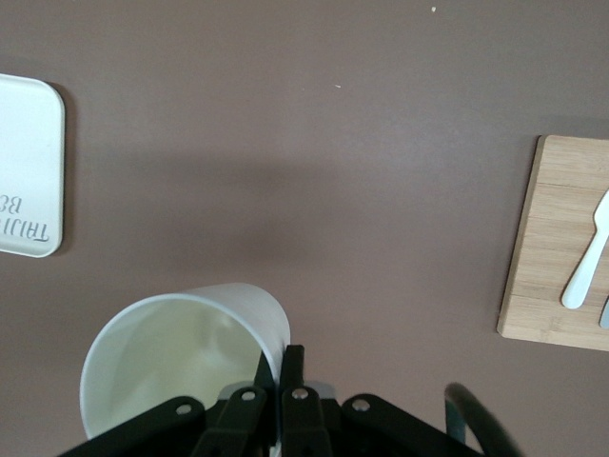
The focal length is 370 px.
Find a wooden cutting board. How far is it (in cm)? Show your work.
Location: (569, 173)
Opposite edges: (552, 343), (571, 137)
Apparent span = √((571 - 552)² + (343 - 137)²) = 207 px
True span ≈ 23.8 cm
Distance = focal length · true span / apparent span = 370 · 23.8 / 207 = 42.5 cm
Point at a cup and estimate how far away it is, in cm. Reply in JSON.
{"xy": [191, 343], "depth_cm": 21.3}
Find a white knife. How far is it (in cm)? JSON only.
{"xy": [576, 290], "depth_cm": 41.6}
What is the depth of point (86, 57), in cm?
43.2
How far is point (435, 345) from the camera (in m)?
0.462
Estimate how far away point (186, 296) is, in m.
0.148
